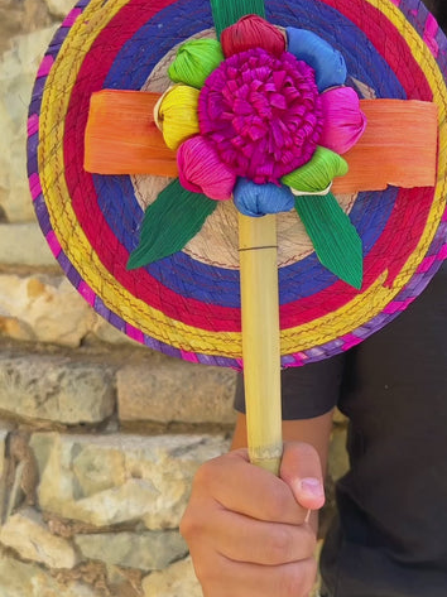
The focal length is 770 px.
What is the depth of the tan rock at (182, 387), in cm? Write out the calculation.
Endpoints: (116, 389), (234, 392)
Real size ≈ 14.0 cm
Size in pixels = √((234 - 116)² + (392 - 389)²) = 118 px
Distance from the camera = focal length · real size / size in pixels = 770 · 14.0 / 118 = 91.4 cm
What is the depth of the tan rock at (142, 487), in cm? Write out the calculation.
Endpoints: (48, 446), (225, 448)
Real size ≈ 20.8 cm
Size in pixels = √((225 - 48)² + (448 - 446)²) = 177 px
Distance from the camera = focal length · real size / size in pixels = 770 · 20.8 / 177 = 90.5 cm
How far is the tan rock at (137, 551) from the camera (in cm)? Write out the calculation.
Endpoints: (78, 550), (186, 550)
Real size ≈ 12.8 cm
Size in pixels = 186 - 78 = 108 px
Distance from the camera = focal length · real size / size in pixels = 770 · 12.8 / 108 = 91.3 cm
